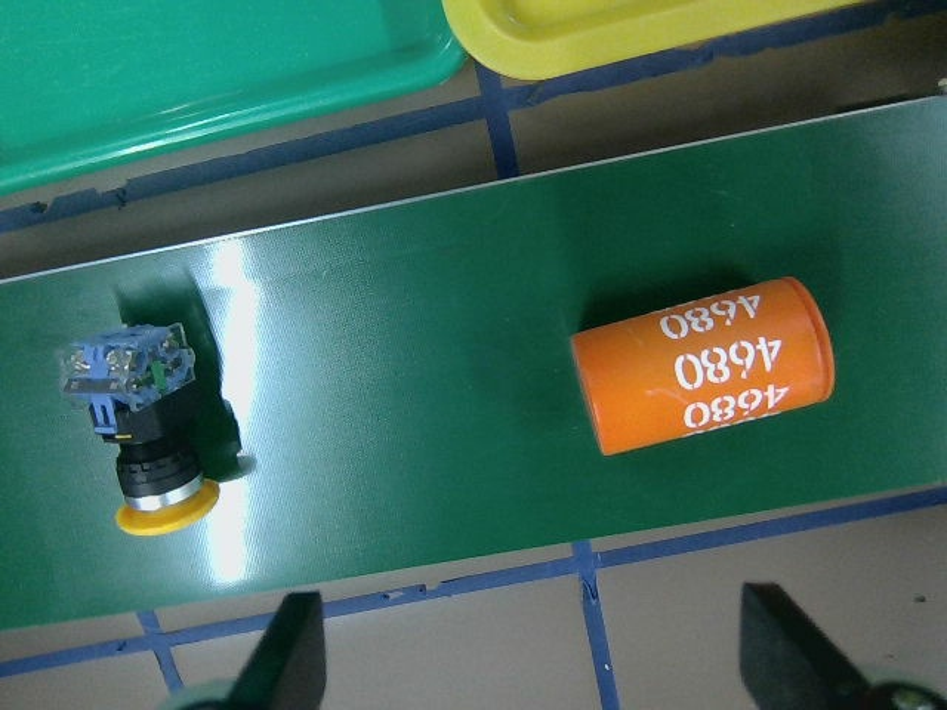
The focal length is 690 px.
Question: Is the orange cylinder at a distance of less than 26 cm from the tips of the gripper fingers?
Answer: yes

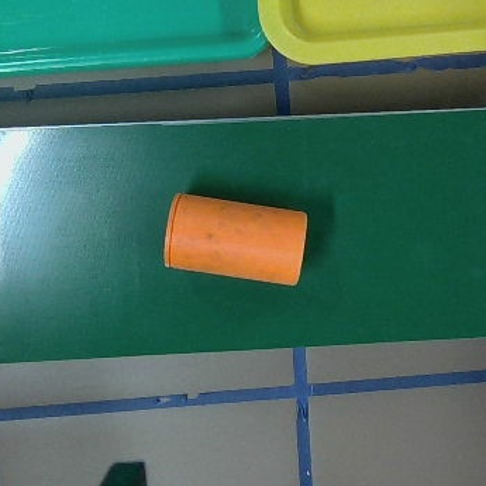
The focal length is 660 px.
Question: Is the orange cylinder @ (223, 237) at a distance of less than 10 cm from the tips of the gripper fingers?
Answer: no

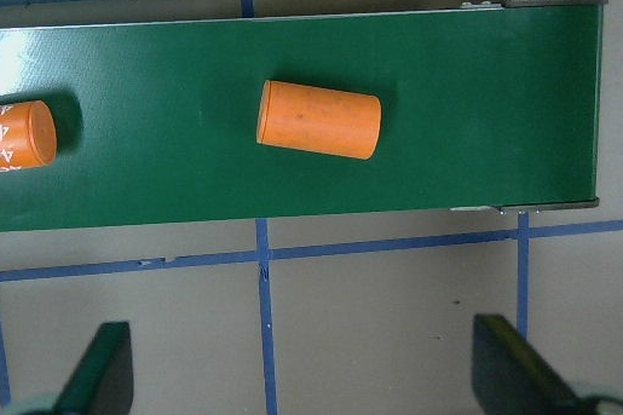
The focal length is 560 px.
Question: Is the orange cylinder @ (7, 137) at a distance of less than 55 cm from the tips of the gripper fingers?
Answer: yes

